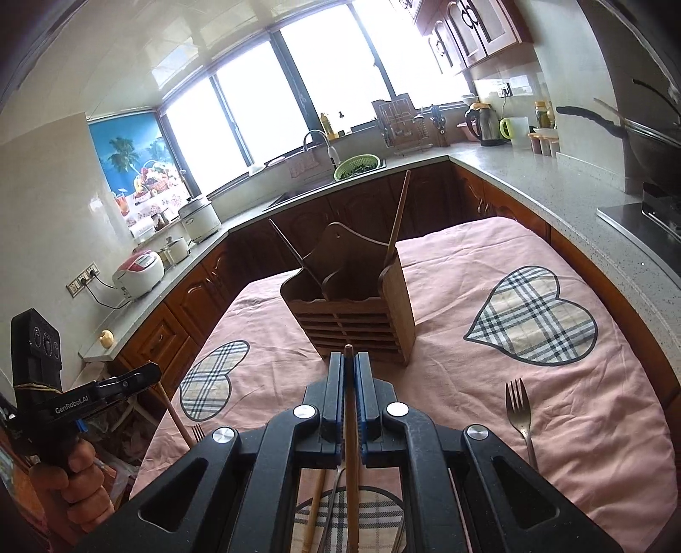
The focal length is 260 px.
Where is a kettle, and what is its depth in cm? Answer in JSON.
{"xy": [481, 114], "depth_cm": 115.0}
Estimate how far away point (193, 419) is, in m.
0.350
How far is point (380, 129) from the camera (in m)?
1.576
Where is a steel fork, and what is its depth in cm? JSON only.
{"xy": [519, 411], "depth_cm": 20.4}
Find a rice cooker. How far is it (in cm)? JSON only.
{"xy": [199, 219], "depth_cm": 153.6}
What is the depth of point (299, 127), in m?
1.785
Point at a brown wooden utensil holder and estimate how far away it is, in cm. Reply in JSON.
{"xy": [362, 306], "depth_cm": 28.1}
